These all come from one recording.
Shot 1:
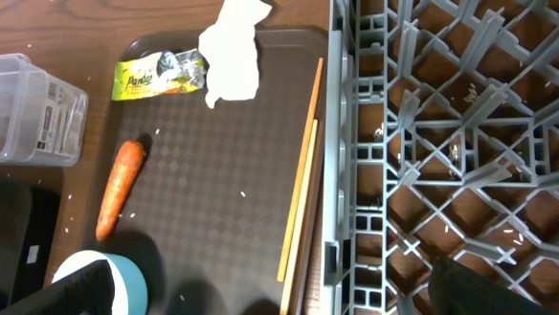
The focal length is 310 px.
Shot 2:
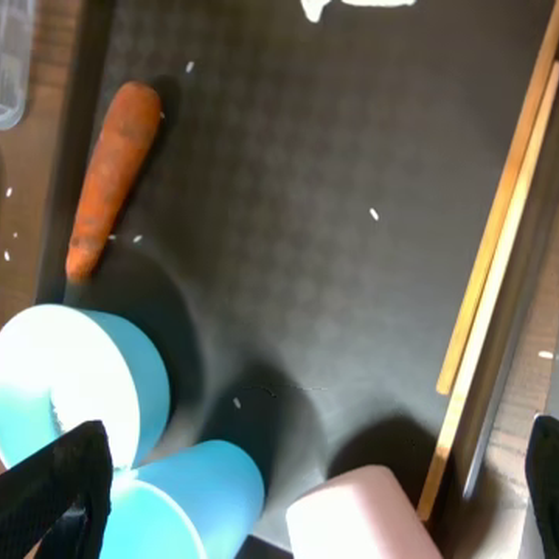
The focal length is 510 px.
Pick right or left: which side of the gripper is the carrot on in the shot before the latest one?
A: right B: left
B
